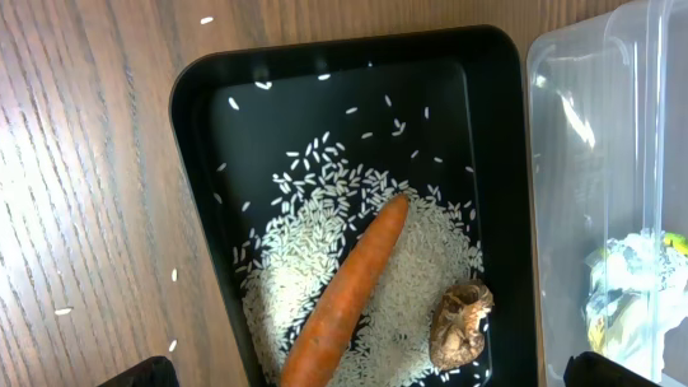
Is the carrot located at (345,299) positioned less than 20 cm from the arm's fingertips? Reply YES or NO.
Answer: YES
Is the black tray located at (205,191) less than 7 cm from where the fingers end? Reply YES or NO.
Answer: NO
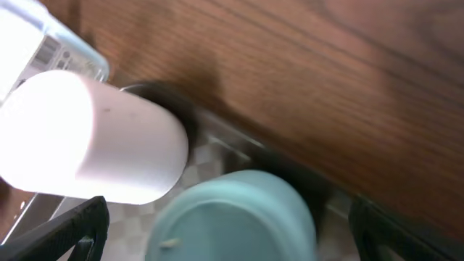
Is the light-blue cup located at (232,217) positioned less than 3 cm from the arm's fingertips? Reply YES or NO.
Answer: YES
